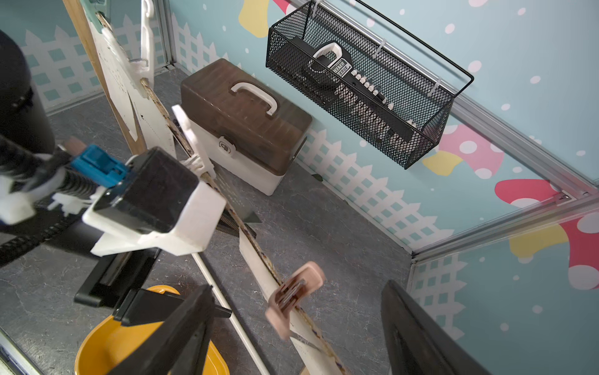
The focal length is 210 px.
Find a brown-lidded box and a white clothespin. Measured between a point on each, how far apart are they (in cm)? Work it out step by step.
Brown-lidded box: at (227, 102), depth: about 51.5 cm
White clothespin: at (138, 68), depth: about 18.7 cm
Gap in the image plane: about 9.1 cm
Depth gap = 51.5 - 18.7 = 32.8 cm
Total distance = sqrt(gap in the image plane^2 + depth gap^2) = sqrt(9.1^2 + 32.8^2) = 34.0 cm
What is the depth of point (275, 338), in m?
0.492
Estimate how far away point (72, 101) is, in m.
0.659
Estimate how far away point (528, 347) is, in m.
0.362
